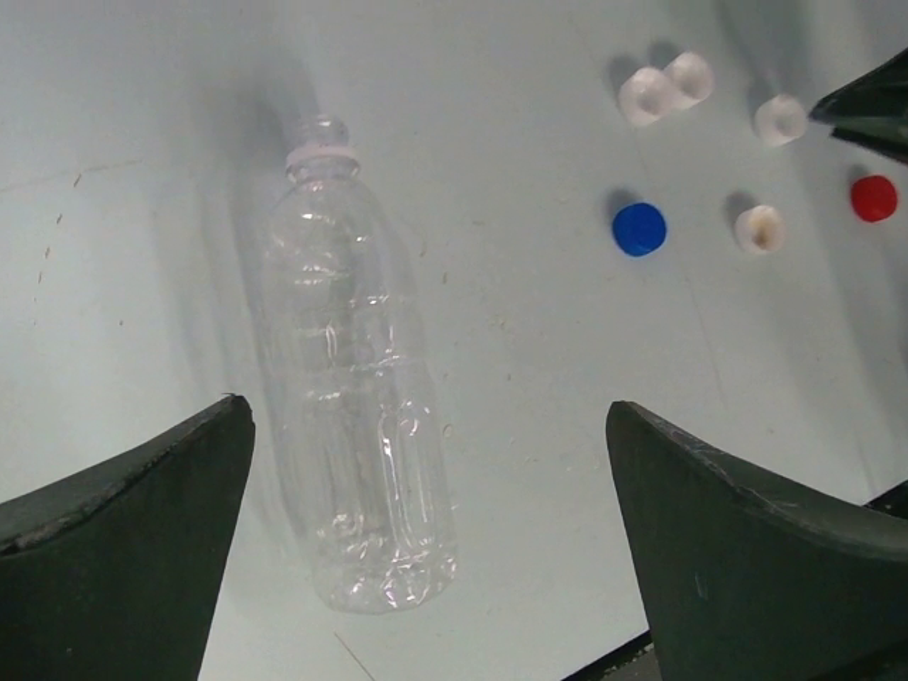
<question>Please tell me the depth of the blue cap @ (637, 226) as seen from the camera.
a. 35.3 centimeters
b. 24.3 centimeters</question>
<answer>a. 35.3 centimeters</answer>
<question>Can you tell how far the white bottle cap @ (646, 92) is from the camera?
a. 73.8 centimeters
b. 147.6 centimeters
c. 36.9 centimeters</question>
<answer>c. 36.9 centimeters</answer>
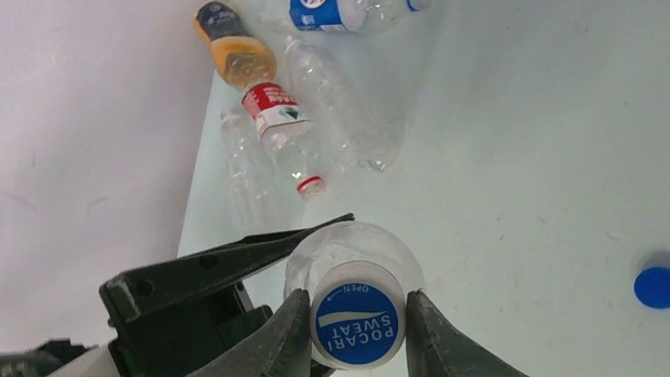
<question>Please tell me the depth of the white bottle cap @ (359, 297) as seen from the camera.
a. 12.9 centimeters
b. 23.1 centimeters
c. 7.2 centimeters</question>
<answer>a. 12.9 centimeters</answer>
<question>Can you tell how far the blue cap @ (658, 282) is from the camera?
a. 15.0 centimeters
b. 69.8 centimeters
c. 32.4 centimeters</question>
<answer>c. 32.4 centimeters</answer>
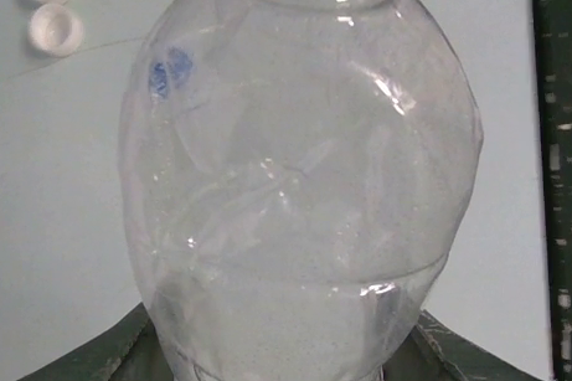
<question>Please tell me the depth of the white bottle cap @ (55, 29) as seen from the camera.
a. 63.1 centimeters
b. 114.1 centimeters
c. 206.4 centimeters
d. 34.9 centimeters</question>
<answer>d. 34.9 centimeters</answer>
